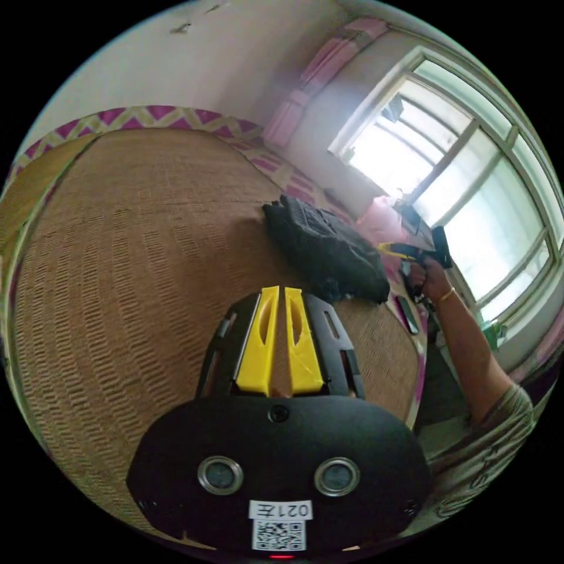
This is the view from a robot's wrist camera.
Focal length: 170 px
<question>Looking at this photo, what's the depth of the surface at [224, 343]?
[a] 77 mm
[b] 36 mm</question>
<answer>[a] 77 mm</answer>
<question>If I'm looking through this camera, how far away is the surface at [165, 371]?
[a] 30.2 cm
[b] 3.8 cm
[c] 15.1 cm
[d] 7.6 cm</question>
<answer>[c] 15.1 cm</answer>
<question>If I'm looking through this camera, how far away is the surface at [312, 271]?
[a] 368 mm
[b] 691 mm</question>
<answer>[a] 368 mm</answer>
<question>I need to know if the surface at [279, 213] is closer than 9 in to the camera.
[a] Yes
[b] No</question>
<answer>[b] No</answer>
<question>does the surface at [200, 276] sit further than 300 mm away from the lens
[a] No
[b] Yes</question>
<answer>[a] No</answer>
